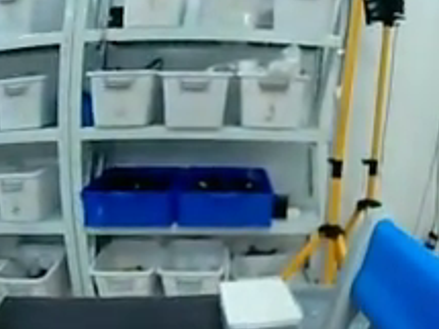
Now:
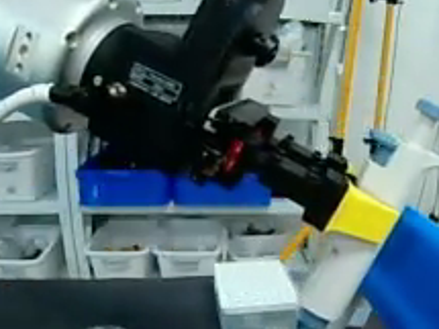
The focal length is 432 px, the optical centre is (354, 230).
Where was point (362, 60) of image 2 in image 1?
[360, 82]
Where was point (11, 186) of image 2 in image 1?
[16, 207]
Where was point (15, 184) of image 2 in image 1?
[20, 205]
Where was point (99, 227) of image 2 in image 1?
[102, 248]
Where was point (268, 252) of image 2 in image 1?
[269, 272]
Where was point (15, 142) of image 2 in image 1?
[20, 163]
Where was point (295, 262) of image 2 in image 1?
[296, 281]
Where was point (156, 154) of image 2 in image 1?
moved
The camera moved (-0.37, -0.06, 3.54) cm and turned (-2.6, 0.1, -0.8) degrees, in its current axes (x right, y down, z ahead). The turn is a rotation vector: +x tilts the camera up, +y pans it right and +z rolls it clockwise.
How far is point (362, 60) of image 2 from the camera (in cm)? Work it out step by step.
In image 1: (360, 82)
Lens distortion: too large to triangulate
Depth ≈ 224.1 cm
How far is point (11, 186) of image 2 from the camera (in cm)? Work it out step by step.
In image 1: (16, 207)
Lens distortion: too large to triangulate
Depth ≈ 146.6 cm
